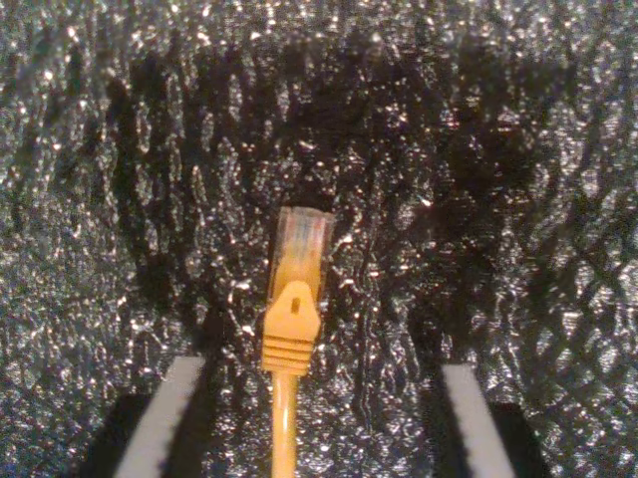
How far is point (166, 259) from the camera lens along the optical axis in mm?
141

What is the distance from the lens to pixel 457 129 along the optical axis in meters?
0.131

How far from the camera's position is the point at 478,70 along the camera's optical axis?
126mm

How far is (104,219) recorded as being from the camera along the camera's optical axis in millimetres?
136

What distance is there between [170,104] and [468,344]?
0.303 feet

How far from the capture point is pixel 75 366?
153mm

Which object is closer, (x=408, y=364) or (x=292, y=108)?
(x=292, y=108)

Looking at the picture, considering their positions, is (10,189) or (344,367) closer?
(10,189)

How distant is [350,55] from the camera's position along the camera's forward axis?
0.407ft

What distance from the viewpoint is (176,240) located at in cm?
13.9

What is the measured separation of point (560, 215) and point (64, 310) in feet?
0.389

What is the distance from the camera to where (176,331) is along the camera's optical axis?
0.150 meters

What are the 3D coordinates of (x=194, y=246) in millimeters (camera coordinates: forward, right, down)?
(140, -30, 2)

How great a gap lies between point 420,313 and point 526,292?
0.087ft

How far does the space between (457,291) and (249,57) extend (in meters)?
0.073

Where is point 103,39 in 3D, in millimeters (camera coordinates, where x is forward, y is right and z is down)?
(121, -44, -39)

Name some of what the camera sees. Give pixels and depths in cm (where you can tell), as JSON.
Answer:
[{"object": "cable", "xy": [284, 419]}, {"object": "black bubble-wrap mat", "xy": [518, 199], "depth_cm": 13.8}]
